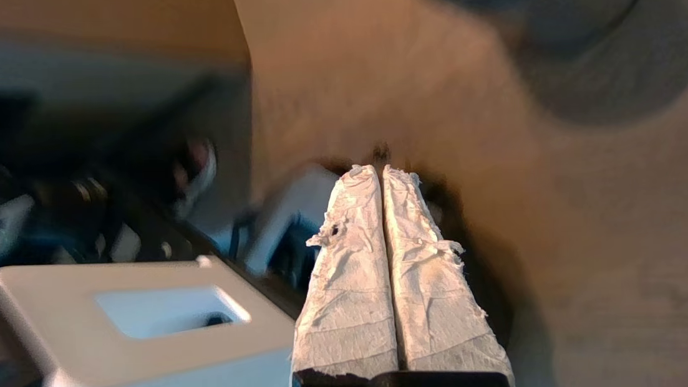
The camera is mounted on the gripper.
Question: Which one's further back, the surface at 65,73 or the surface at 292,141?
Answer: The surface at 292,141.

Question: At what distance from the camera does the surface at 352,81 appear?
Answer: 87.5 cm.

Question: Is the surface at 121,38 in excess of 39 cm from the lens?
Answer: Yep.

Question: What's the camera depth reading for the surface at 613,63?
Answer: 59.5 cm.

Question: How far back from the lens is the surface at 577,86?
Answer: 62.6 cm.

Question: How far is the surface at 631,348 from where the picture was taken?
Answer: 62.8 cm.

